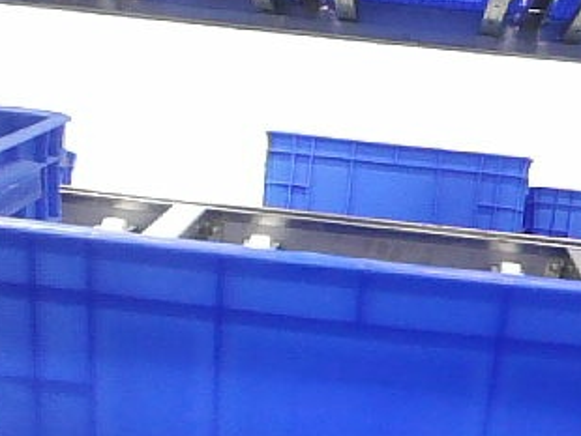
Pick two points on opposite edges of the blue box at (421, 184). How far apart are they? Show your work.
Real size ≈ 42.4 cm
Edges: (267, 168), (526, 195)
Size in the image = √((526 − 267)² + (195 − 168)²) = 260 px
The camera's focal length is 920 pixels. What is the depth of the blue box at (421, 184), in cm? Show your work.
Depth = focal length × real size / size in the image = 920 × 42.4 / 260 = 150.0 cm
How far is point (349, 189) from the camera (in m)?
1.506
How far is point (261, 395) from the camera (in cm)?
47.1
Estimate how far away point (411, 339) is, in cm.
45.4
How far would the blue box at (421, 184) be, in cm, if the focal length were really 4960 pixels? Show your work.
Depth = focal length × real size / size in the image = 4960 × 42.4 / 260 = 808.9 cm
